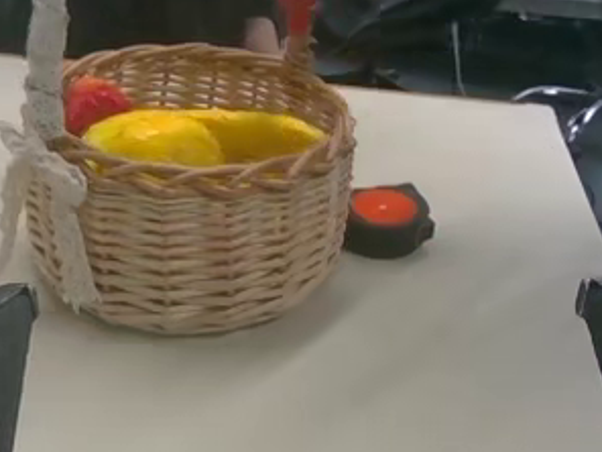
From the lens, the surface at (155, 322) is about 43.5 cm away.
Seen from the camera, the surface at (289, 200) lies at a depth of 42.7 cm.
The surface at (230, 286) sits 43.1 cm from the camera.
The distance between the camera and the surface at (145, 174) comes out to 38.7 cm.
